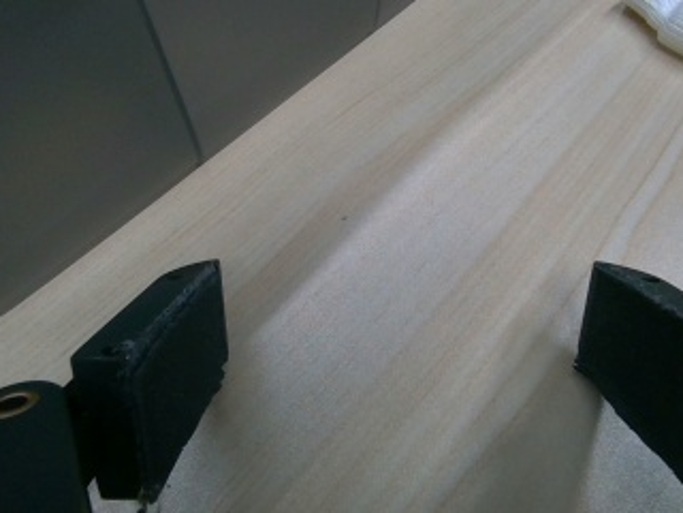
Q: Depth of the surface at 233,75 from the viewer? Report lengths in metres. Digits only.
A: 0.118
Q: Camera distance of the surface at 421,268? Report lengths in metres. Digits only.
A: 0.115
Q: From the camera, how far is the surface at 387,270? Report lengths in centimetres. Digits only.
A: 11.5
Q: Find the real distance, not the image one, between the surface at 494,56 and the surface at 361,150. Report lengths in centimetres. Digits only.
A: 5.9
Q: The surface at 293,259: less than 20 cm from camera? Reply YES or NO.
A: YES
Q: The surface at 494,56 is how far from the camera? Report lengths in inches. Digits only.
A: 5.9
